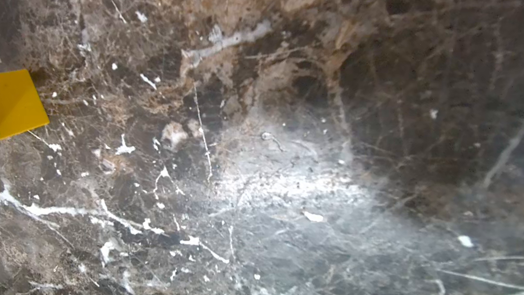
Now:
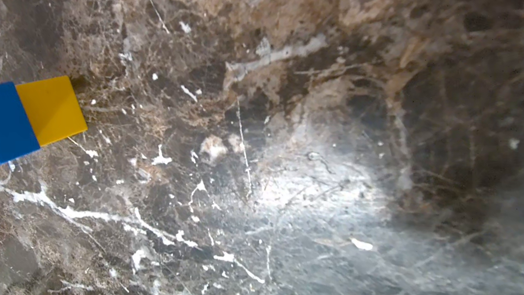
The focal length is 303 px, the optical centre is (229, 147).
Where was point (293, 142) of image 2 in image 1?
[248, 123]
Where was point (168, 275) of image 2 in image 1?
[137, 265]
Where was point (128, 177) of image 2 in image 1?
[92, 169]
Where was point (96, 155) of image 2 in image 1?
[60, 148]
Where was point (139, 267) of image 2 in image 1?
[108, 259]
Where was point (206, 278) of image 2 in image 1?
[174, 263]
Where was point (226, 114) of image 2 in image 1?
[184, 100]
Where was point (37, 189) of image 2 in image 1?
[0, 188]
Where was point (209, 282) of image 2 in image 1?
[177, 268]
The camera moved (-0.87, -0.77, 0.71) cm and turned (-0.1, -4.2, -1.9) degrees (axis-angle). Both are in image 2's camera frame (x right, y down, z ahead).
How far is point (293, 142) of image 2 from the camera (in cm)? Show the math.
Match in image 1: (248, 123)
Lens distortion: small
Without the rotation = (248, 123) rotated by (0.1, 4.2, 1.9) degrees = (271, 123)
Parallax in x = 271 - 293 = -22 px
Pixels from centre = 271 - 229 = 42 px
Depth = (focal length * move right - pixels from centre * move ahead) / parallax = (303 * (-0.87) - 42 * 0.71) / (-22) = (-263.61 - 29.82) / (-22) = -293.43 / (-22) = 13.3 cm
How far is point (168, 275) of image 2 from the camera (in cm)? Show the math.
Match in image 1: (137, 265)
Lens distortion: small, but non-square pixels can throw off triangulation
Depth: about 19.9 cm
